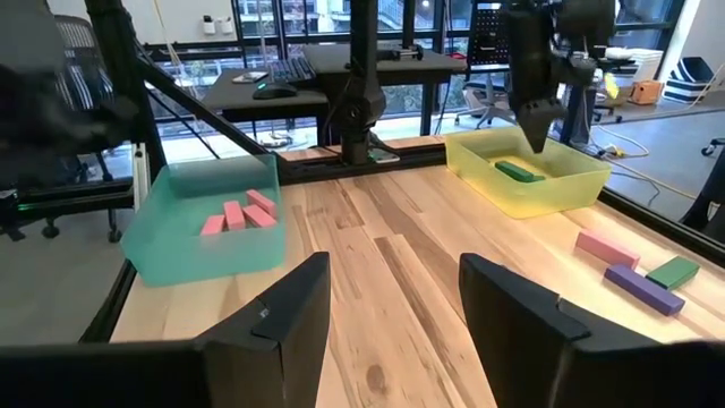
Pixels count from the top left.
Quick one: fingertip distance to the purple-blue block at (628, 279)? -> Looks like 17.3 in.
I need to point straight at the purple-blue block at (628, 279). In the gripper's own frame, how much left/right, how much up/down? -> Move 11.5 in to the right and 7.0 in down.
